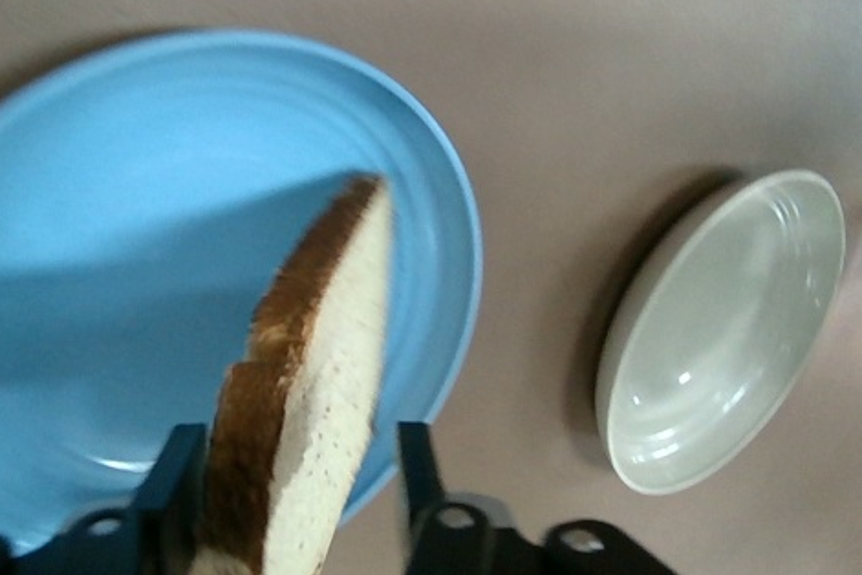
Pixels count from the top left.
For someone facing the lens head-on, which arm, right or left, could reach the blue plate @ (x=55, y=292) without crossing their body?
Answer:
Right
If this photo were printed on thin paper and viewed from the printed side, on which side would the blue plate @ (x=55, y=292) be: right or left?
Answer:
Left
